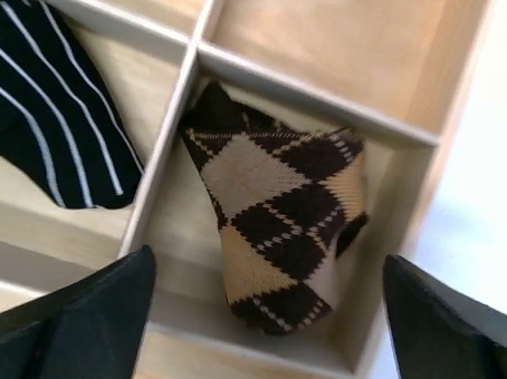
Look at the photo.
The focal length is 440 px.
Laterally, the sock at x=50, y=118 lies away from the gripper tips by 8.7 cm to the left.
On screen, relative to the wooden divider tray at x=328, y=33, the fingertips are lower.
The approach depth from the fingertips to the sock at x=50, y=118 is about 5.2 cm.
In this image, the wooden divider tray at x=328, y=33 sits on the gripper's right.
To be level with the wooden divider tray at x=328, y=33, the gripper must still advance 12.7 cm.
